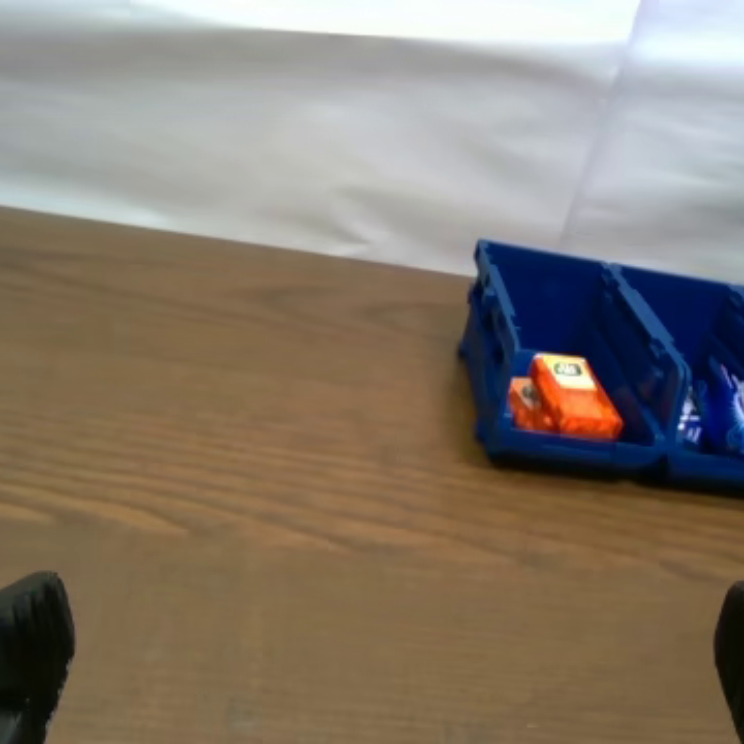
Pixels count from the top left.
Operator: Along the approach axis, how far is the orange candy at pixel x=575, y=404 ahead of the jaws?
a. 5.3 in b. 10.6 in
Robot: b
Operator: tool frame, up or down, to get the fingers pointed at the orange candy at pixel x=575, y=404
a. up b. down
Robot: b
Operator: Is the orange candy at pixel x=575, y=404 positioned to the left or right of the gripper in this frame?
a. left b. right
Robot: b
